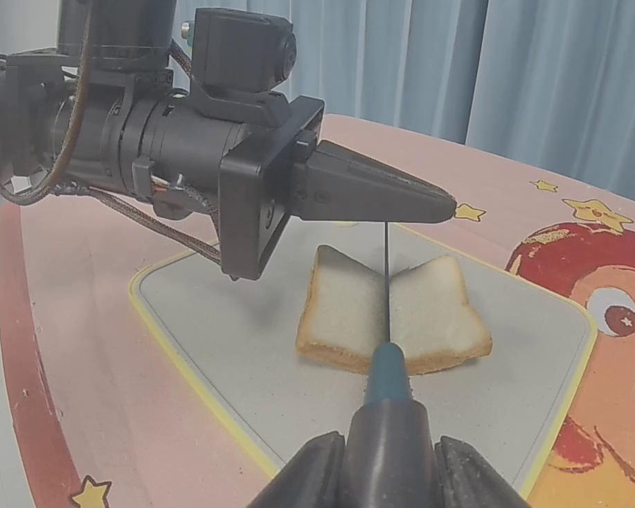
The photo places the bread located at (435,316) at a depth of 6.9 inches.
Measured from the camera, the blade located at (388,319) is 7.4 inches away.
Relative to the camera, the point at (124,466) sits at a depth of 5.3 inches.
The point at (340,32) sits 48.6 inches from the camera.
